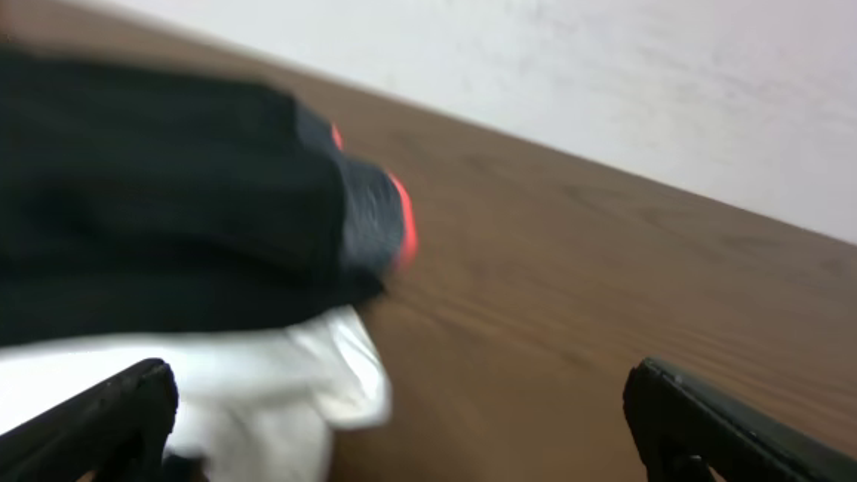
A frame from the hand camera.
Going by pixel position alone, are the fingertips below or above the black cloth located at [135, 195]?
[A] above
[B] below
B
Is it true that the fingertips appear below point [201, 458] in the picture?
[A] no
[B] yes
A
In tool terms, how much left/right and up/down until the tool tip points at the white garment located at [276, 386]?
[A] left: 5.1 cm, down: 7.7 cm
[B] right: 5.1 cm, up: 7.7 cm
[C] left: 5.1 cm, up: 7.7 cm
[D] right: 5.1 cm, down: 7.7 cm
A
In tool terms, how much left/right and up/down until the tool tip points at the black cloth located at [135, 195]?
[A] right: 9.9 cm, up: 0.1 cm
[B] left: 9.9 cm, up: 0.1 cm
B
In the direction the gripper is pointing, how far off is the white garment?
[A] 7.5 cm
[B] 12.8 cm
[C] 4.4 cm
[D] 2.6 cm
A
